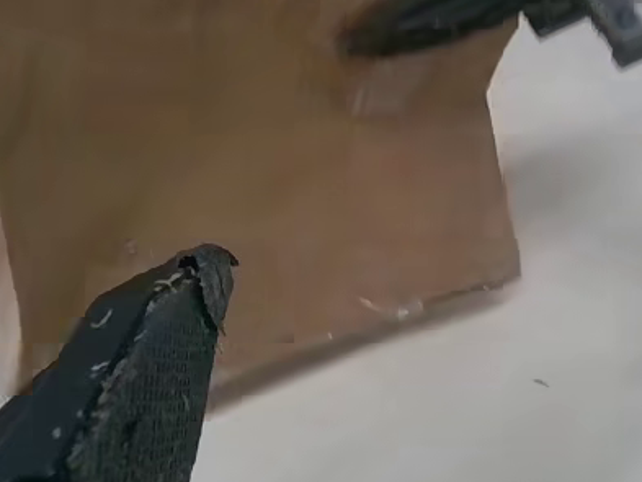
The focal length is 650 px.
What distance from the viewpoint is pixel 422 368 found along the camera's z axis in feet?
0.88

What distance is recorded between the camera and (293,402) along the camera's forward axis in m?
0.25

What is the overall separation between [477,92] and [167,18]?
13.1cm

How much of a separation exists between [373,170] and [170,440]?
7.10 inches

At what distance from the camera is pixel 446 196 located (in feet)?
0.88

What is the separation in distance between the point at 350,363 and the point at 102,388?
208 millimetres

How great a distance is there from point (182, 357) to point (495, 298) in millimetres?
237

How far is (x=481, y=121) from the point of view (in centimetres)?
26.9

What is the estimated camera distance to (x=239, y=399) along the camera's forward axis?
9.99 inches

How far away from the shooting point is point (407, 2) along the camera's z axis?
219 millimetres

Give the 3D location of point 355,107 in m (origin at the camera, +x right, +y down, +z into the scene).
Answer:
(0.013, -0.049, 0.237)

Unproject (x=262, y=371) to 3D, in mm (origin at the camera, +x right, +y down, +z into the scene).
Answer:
(-22, 52, 263)

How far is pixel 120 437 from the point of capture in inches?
2.71

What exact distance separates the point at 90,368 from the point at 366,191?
0.19m

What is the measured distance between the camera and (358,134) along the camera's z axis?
24.3 cm

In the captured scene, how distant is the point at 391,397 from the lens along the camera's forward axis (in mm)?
257

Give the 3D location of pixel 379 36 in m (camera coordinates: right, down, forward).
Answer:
(0.021, -0.072, 0.225)

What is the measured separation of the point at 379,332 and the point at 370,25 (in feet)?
0.43
